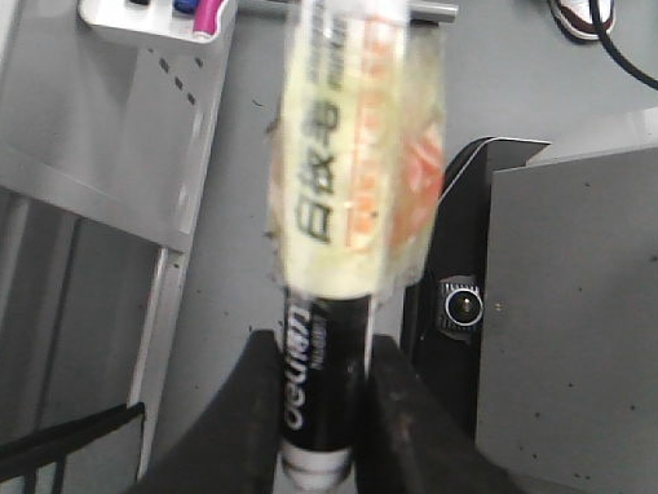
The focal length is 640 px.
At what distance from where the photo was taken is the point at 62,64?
360mm

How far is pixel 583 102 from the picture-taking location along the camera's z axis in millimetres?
1074

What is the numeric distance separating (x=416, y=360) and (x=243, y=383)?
0.855 m

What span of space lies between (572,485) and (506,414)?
0.141 meters

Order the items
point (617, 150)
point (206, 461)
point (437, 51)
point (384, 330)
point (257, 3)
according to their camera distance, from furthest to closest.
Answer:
point (257, 3)
point (384, 330)
point (617, 150)
point (437, 51)
point (206, 461)

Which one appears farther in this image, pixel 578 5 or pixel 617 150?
pixel 578 5

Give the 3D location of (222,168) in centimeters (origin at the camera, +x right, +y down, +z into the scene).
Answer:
(-17.9, -13.2, 106.9)

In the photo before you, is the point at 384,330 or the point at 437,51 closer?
the point at 437,51

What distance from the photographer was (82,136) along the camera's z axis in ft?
1.292

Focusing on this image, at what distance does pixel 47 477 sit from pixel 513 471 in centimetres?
50.5

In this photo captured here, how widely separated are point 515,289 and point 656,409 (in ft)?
0.829

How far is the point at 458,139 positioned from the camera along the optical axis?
41.94 inches

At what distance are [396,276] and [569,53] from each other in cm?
110.9

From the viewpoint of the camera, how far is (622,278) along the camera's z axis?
56.3 cm

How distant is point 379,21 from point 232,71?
3.470 feet

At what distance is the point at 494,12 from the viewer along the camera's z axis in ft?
3.571

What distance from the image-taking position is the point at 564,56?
42.59 inches

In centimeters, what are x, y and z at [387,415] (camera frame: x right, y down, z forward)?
(0.8, 2.3, 8.8)

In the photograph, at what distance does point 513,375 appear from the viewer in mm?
743

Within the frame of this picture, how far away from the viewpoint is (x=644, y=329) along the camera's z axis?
1.751ft

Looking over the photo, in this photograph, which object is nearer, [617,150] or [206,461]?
[206,461]

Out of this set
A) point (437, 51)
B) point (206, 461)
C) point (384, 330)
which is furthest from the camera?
point (384, 330)

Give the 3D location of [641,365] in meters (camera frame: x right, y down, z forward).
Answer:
(0.254, 0.095, 0.533)
